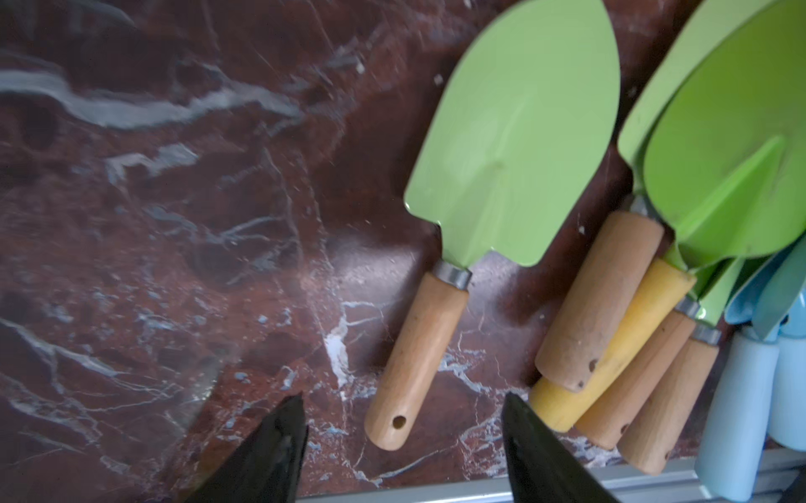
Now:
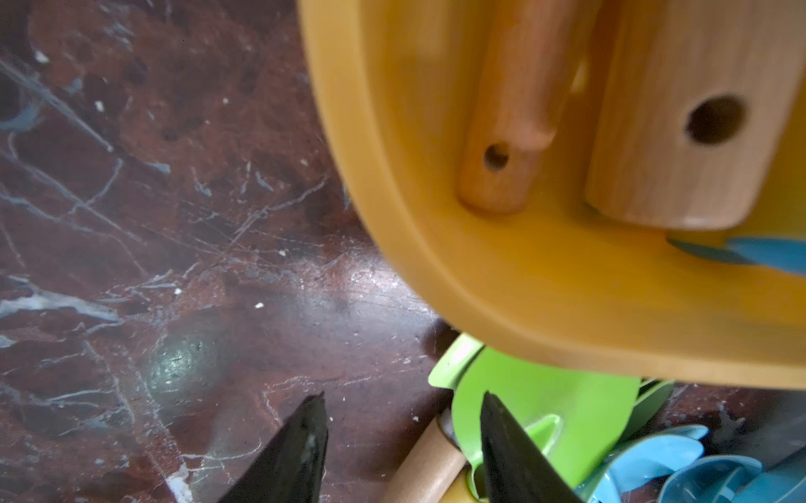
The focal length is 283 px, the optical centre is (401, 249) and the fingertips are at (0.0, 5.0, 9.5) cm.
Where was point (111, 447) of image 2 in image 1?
[276, 297]
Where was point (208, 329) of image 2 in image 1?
[385, 119]
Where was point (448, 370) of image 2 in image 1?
[636, 132]
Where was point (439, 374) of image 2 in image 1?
[627, 139]
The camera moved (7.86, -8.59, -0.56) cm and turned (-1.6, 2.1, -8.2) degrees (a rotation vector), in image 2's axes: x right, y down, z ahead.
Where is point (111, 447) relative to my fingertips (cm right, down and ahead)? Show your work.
Same point in image 1: (276, 297)
Lens distortion: small
Without the rotation = (276, 297) rotated by (1.6, -2.1, 8.2) degrees = (259, 270)
Parallax in y = 270 - 447 = -177 px
Pixels from centre = 270 - 249 = 21 px
Depth = (focal length * move down - pixels from centre * move ahead) / parallax = (283 * (-8.59) - 21 * (-0.56)) / (-177) = (-2430.97 - (-11.76)) / (-177) = -2419.21 / (-177) = 13.7 cm
Right of the camera ~ -14.1 cm
Down from the camera ~ 9.0 cm
Offset = (right, down, depth) - fingertips = (-14.1, 9.0, 13.7) - (0.0, 5.0, 9.5) = (-14.1, 4.0, 4.2) cm
Between the fingers? no
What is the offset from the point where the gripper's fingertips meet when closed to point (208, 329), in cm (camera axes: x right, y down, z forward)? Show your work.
Same point in image 1: (385, 119)
Lens distortion: small
Without the rotation = (385, 119) rotated by (1.6, -2.1, 8.2) degrees = (394, 107)
Parallax in y = 107 - 329 = -222 px
Pixels from centre = 107 - 249 = -142 px
Depth = (focal length * move down - pixels from centre * move ahead) / parallax = (283 * (-8.59) - (-142) * (-0.56)) / (-222) = (-2430.97 - 79.52) / (-222) = -2510.49 / (-222) = 11.3 cm
Right of the camera ~ -7.7 cm
Down from the camera ~ 3.0 cm
Offset = (right, down, depth) - fingertips = (-7.7, 3.0, 11.3) - (0.0, 5.0, 9.5) = (-7.7, -2.0, 1.8) cm
Between the fingers? no
